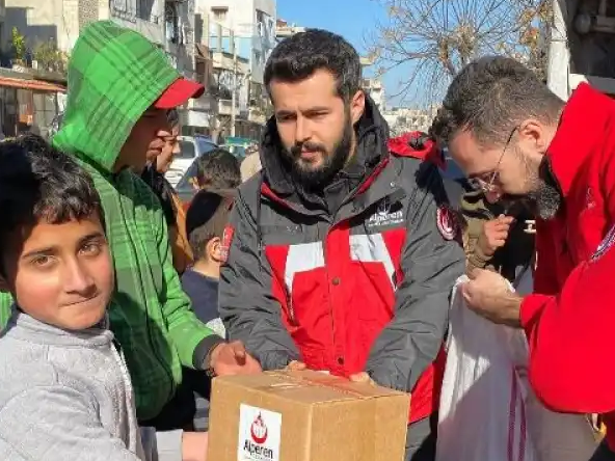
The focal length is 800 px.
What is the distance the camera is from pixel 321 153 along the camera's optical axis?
2.91 metres

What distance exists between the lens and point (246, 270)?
2.97 m

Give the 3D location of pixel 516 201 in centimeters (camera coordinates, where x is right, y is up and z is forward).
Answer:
(76, 10, 292)

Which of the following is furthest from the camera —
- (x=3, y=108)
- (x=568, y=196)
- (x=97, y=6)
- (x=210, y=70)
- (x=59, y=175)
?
(x=210, y=70)

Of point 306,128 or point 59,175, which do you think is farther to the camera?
point 306,128

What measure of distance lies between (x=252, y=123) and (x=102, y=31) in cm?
5853

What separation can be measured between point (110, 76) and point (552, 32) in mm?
2450

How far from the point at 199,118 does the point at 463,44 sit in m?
35.1

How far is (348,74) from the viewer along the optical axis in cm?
301

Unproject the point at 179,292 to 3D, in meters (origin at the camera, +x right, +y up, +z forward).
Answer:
(-0.49, -0.24, 3.05)

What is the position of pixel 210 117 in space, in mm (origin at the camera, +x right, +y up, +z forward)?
(-6291, 7294, 51943)

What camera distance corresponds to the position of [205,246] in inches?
171

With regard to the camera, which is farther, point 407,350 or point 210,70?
point 210,70

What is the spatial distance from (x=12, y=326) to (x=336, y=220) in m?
1.24

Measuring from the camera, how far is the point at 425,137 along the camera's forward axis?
10.7 ft

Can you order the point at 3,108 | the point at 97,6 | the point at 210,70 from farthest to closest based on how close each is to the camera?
1. the point at 210,70
2. the point at 97,6
3. the point at 3,108

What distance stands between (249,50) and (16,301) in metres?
64.0

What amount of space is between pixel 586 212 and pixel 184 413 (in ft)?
5.75

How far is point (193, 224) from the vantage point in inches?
179

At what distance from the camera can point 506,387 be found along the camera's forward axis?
9.95 feet

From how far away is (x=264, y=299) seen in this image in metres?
2.94

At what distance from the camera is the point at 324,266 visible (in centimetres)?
286

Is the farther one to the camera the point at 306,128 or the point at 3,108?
the point at 3,108
